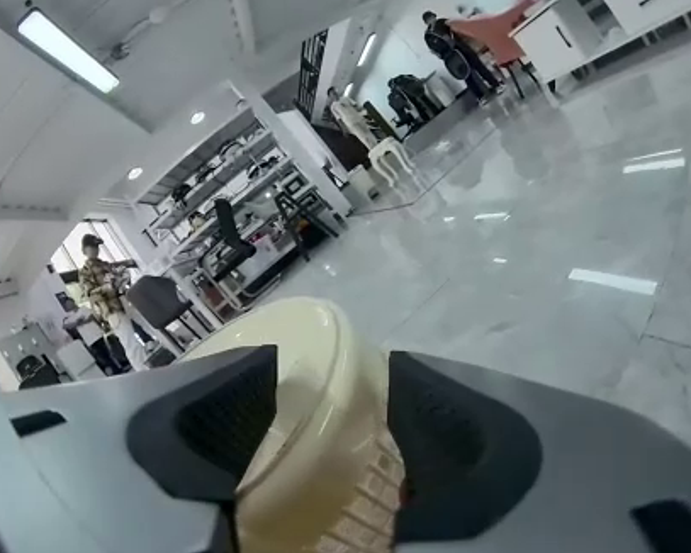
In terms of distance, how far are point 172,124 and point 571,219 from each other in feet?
13.97

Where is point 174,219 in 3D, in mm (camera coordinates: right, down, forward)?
(-2182, -654, 2812)

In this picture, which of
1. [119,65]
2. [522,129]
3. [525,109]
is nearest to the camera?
[522,129]

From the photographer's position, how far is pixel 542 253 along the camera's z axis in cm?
41.1

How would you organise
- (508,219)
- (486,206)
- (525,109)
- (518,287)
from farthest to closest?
(525,109) > (486,206) > (508,219) > (518,287)

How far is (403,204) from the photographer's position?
5.019 feet

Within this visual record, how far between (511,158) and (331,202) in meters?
2.53

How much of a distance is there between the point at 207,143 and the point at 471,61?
376.2cm

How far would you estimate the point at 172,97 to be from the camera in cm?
255.4

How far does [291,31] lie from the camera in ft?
9.09

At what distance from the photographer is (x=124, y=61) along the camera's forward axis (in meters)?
1.52

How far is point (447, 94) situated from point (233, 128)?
4.26 meters

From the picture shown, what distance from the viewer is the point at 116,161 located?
2.71 meters

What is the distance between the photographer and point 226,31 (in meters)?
2.13

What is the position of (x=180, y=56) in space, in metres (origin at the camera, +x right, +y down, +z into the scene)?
(-2.022, -2.575, 2.031)

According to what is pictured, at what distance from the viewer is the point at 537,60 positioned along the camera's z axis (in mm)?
916

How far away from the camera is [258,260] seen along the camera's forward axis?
3081 millimetres

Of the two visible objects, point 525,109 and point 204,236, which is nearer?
point 525,109

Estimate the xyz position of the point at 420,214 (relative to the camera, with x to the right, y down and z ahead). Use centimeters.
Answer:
(34.5, -27.7, 112.1)

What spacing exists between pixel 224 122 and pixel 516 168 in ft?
10.04

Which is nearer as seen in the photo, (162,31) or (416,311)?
(416,311)

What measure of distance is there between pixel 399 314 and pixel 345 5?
197.33 inches

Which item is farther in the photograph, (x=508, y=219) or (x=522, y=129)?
(x=522, y=129)
